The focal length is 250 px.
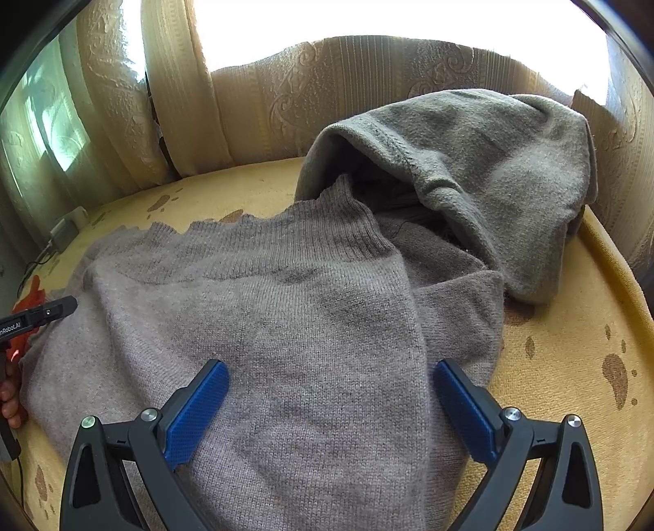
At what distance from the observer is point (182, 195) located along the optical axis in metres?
0.29

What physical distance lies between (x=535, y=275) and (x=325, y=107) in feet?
0.93

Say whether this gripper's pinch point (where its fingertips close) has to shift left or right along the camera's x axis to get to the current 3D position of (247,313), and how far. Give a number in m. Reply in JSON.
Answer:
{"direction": "left", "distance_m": 0.045}

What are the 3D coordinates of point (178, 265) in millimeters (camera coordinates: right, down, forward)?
(-119, -17, 172)

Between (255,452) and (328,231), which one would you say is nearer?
(255,452)

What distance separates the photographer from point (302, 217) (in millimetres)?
181

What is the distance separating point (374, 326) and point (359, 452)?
0.190ft

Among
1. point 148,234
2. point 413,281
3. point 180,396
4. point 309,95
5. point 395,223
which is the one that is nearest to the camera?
point 180,396

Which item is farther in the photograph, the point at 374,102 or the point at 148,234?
the point at 374,102

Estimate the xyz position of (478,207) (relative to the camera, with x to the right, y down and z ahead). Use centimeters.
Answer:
(10.0, -5.4, 14.3)

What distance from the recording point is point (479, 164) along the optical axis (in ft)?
0.46

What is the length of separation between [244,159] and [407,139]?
0.811 ft

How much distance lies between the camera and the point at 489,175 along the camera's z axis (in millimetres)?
139

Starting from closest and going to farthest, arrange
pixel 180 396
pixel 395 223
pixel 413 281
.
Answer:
pixel 180 396 < pixel 413 281 < pixel 395 223

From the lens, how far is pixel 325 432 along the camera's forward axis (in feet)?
0.30

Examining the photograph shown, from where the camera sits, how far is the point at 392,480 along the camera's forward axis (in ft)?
0.25

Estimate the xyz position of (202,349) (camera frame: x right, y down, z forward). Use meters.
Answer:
(-0.067, 0.032, 0.117)

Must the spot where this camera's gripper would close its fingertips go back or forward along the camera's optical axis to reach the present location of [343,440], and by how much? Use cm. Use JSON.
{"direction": "back", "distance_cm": 4.1}

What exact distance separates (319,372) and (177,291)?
0.377 feet

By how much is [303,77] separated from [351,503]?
35.8 centimetres

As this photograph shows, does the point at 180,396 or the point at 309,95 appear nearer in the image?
the point at 180,396

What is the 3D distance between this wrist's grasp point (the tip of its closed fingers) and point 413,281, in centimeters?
6.2

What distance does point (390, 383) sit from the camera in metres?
0.10

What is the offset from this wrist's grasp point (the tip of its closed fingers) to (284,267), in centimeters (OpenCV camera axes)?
(-2.9, -4.9, 2.2)

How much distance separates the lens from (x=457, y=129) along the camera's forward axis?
5.56 inches

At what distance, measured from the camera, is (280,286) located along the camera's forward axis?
0.467ft

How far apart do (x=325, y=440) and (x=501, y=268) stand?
13.5cm
